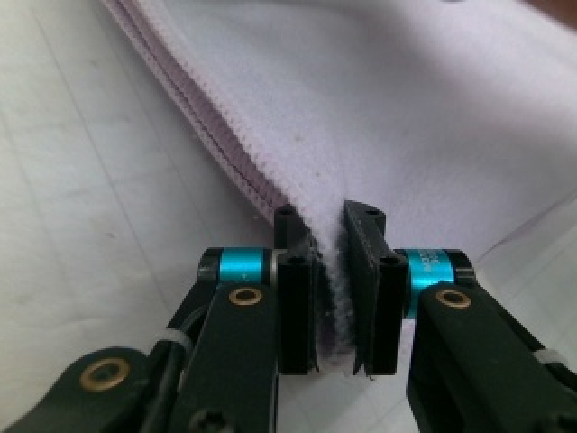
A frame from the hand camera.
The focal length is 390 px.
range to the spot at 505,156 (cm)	21
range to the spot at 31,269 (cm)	10
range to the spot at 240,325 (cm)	6
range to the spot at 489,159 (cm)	20
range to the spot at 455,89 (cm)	22
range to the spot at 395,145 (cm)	18
